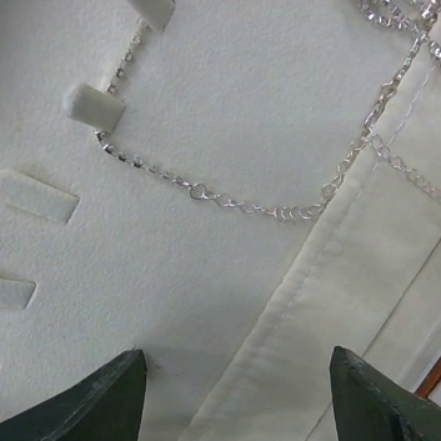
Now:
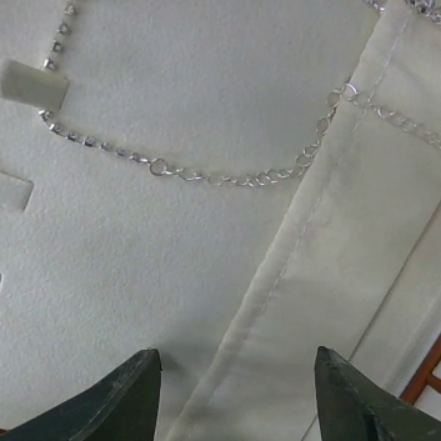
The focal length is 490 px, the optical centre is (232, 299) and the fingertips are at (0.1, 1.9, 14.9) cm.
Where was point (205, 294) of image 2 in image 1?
[224, 312]
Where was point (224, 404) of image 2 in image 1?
[229, 418]
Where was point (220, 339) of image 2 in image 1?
[232, 356]
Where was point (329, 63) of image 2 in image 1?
[358, 107]
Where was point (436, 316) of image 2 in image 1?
[434, 344]
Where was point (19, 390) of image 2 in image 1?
[37, 397]
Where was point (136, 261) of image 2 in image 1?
[165, 278]
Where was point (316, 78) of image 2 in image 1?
[345, 120]
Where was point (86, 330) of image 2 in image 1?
[110, 341]
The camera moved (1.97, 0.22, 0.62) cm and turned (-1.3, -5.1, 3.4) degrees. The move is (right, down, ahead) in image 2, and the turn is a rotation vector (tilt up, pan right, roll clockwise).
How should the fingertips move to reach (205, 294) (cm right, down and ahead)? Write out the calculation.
In image 1: (224, 312)
Lens distortion: small
With the camera's turn undone = (224, 312) rotated by (1.3, 5.1, -3.4) degrees = (268, 300)
Parallax in x = 268 - 205 = 63 px
Pixels from centre = 268 - 232 = 36 px
Depth = (focal length × move right - pixels from centre × move ahead) / parallax = (490 × 1.97 - 36 × 0.62) / 63 = (965.3 - 22.32) / 63 = 942.98 / 63 = 15.0 cm
Right of the camera = (x - centre x) × depth / focal length = (205 - 232) × 15.0 / 490 = -0.8 cm
Down from the camera = (y - centre y) × depth / focal length = (294 - 299) × 15.0 / 490 = -0.2 cm
Offset = (right, down, depth) - fingertips = (-0.8, -0.2, 15.0) - (0.1, 1.9, 14.9) = (-0.9, -2.1, 0.1) cm
Would closing now pinch that exact spot? no
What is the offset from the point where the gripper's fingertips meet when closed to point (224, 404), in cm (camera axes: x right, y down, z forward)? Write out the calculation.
In image 1: (229, 418)
Lens distortion: small
With the camera's turn undone = (229, 418) rotated by (1.3, 5.1, -3.4) degrees = (279, 405)
Parallax in x = 279 - 224 = 55 px
Pixels from centre = 279 - 232 = 47 px
Depth = (focal length × move right - pixels from centre × move ahead) / parallax = (490 × 1.97 - 47 × 0.62) / 55 = (965.3 - 29.14) / 55 = 936.16 / 55 = 17.0 cm
Right of the camera = (x - centre x) × depth / focal length = (224 - 232) × 17.0 / 490 = -0.3 cm
Down from the camera = (y - centre y) × depth / focal length = (404 - 299) × 17.0 / 490 = 3.6 cm
Offset = (right, down, depth) - fingertips = (-0.3, 3.6, 17.0) - (0.1, 1.9, 14.9) = (-0.4, 1.7, 2.1) cm
Would closing now pinch that exact spot? no
